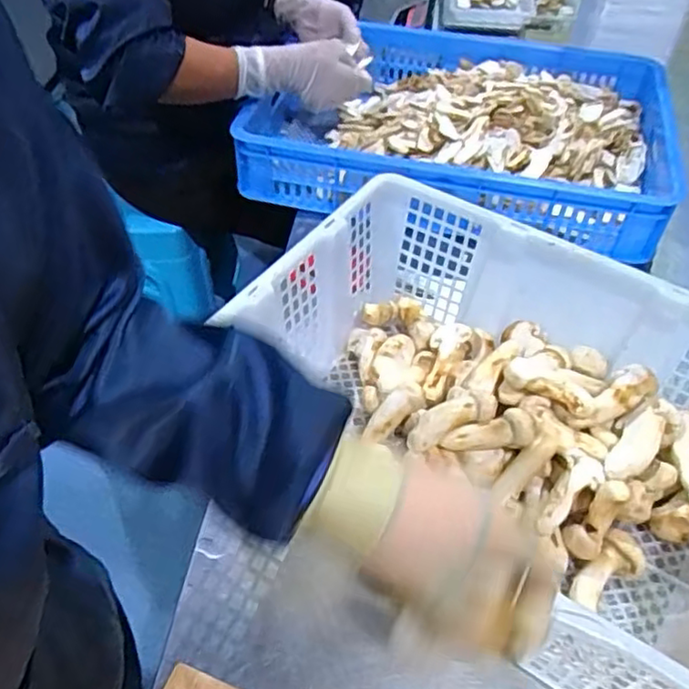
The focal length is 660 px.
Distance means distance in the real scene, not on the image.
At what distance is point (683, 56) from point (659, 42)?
24.8 cm

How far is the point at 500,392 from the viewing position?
641 mm

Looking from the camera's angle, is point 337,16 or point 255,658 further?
point 337,16

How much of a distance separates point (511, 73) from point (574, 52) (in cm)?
13.5

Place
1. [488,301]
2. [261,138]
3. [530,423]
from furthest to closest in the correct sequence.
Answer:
[261,138], [488,301], [530,423]

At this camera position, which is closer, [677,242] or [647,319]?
[647,319]

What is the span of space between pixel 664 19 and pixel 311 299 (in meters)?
0.791

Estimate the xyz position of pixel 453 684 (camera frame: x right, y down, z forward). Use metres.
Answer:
(0.089, 0.278, 0.527)

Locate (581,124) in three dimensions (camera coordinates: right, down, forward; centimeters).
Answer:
(33.5, -30.9, 96.1)

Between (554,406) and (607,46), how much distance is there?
0.764 m

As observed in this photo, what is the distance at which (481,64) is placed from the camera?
3.713 ft

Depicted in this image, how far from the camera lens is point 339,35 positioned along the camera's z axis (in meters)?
1.076

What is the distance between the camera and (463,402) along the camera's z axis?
620 mm

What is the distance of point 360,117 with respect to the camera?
1096mm

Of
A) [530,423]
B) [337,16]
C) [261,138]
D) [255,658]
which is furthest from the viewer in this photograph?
[337,16]

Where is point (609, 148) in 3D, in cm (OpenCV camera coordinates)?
(38.0, -28.0, 97.6)

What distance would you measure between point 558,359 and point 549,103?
19.24 inches

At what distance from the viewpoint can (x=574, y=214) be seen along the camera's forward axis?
89.0 centimetres

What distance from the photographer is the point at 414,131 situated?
0.940 m

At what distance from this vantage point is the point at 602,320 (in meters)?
0.672

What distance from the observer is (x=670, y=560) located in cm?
60.8

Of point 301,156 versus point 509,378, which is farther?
point 301,156

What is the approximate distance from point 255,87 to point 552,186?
439 mm
